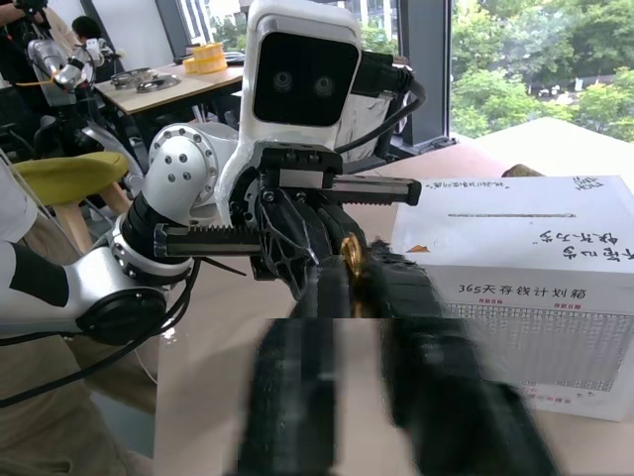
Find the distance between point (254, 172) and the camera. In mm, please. 179 millimetres
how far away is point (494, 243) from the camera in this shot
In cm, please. 26.5 centimetres
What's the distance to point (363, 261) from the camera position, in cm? 9.7 centimetres
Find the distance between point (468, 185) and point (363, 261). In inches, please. 10.3 inches
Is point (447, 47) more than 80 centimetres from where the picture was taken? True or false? true
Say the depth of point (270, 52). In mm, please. 157 millimetres
